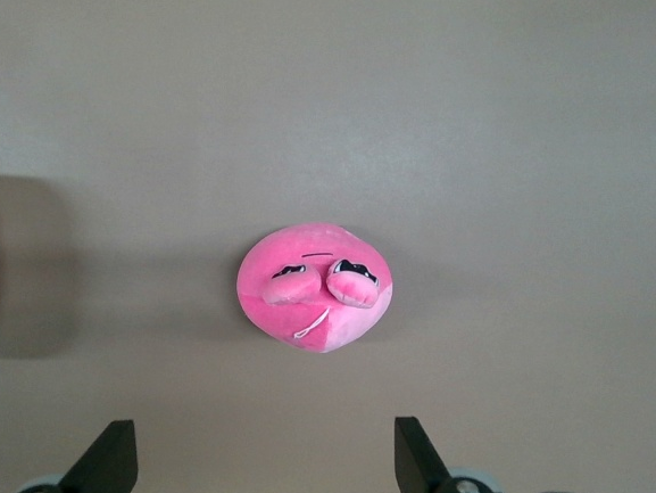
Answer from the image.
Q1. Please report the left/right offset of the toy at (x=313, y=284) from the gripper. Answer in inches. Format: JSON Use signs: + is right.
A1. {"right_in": 1.2}

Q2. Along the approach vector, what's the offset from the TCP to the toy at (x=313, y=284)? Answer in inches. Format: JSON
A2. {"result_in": 10.5}

